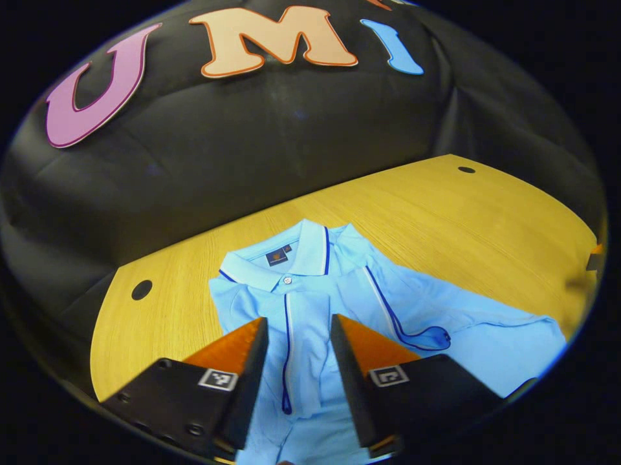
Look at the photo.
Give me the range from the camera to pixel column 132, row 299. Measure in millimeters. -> From the viewpoint of this photo, pixel column 132, row 299 is 243 millimeters away.
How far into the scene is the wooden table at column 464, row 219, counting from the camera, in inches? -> The z-distance from the camera to the wooden table at column 464, row 219 is 11.2 inches.
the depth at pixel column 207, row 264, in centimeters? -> Seen from the camera, pixel column 207, row 264 lies at a depth of 29.8 centimeters.
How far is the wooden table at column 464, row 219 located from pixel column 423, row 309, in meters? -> Taking depth into account, the wooden table at column 464, row 219 and pixel column 423, row 309 are 0.220 meters apart.
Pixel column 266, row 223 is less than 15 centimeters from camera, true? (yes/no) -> No
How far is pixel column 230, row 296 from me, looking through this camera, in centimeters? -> The depth of pixel column 230, row 296 is 22.8 centimeters.
